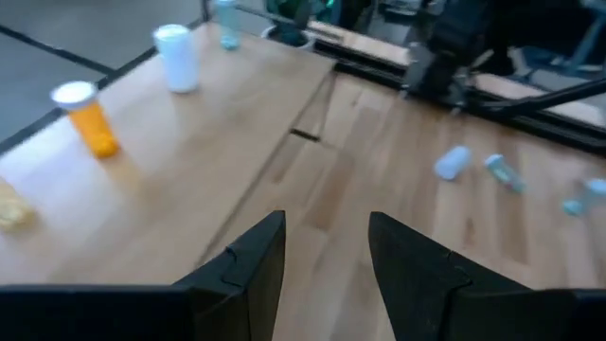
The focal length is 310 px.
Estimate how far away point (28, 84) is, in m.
1.776
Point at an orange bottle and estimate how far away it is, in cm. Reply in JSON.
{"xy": [74, 95], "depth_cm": 22.0}
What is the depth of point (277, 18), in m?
0.505
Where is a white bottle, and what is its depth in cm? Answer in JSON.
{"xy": [173, 41], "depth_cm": 28.9}
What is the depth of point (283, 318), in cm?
33.1
